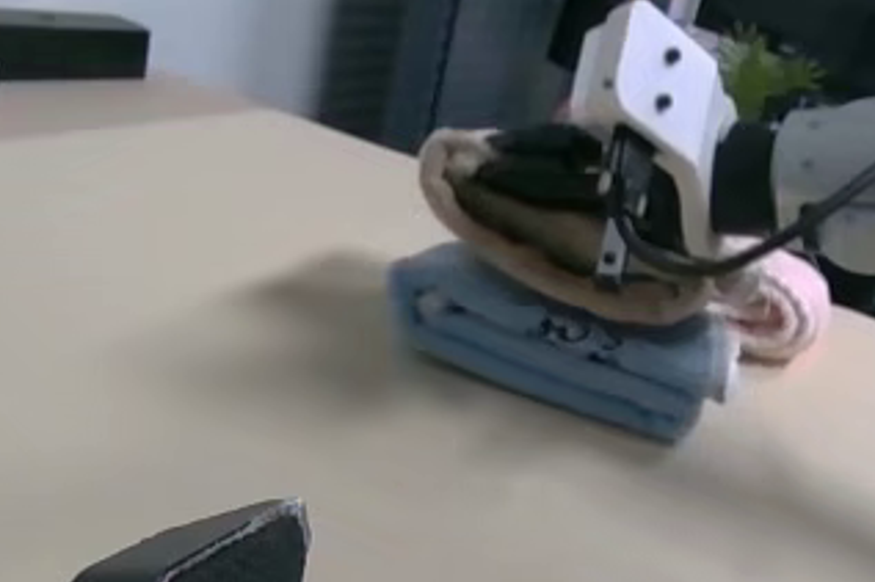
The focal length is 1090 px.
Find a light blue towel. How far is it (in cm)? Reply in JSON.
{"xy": [644, 382], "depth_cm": 47.8}
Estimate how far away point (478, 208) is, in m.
0.453
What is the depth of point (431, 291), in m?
0.479
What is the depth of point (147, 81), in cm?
83.6
